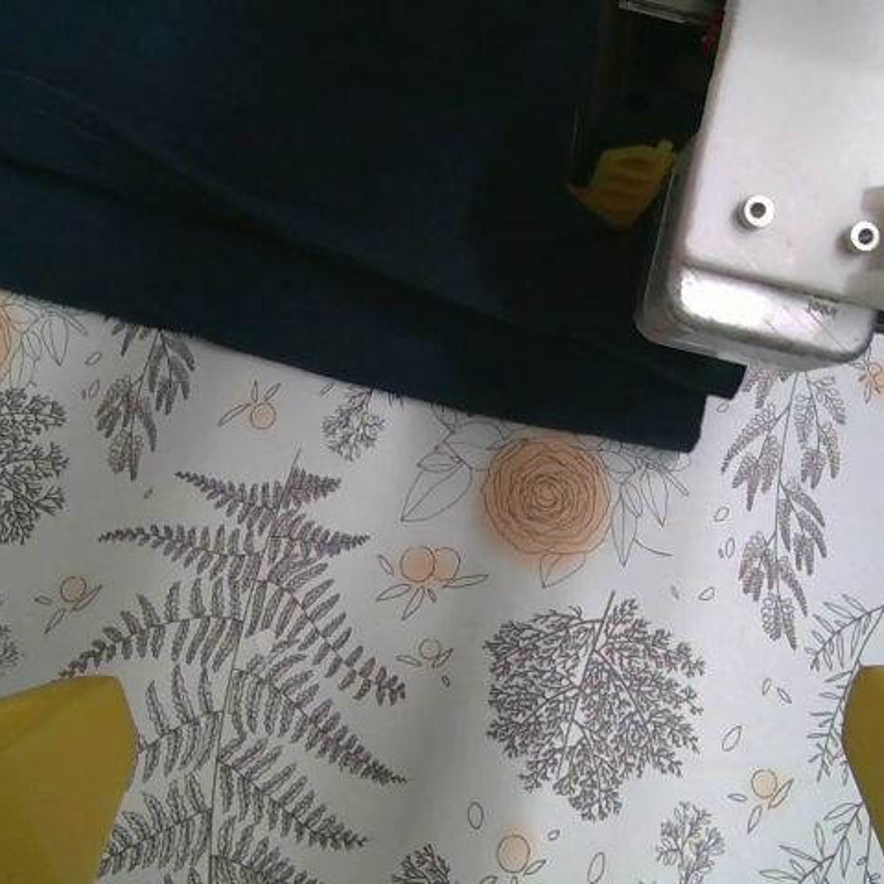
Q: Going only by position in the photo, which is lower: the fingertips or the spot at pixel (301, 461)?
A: The fingertips
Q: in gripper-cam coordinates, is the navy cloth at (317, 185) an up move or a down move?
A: Up
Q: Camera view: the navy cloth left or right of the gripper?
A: Left
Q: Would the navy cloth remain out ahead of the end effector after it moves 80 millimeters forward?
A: Yes
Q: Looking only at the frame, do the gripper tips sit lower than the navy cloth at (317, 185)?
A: Yes
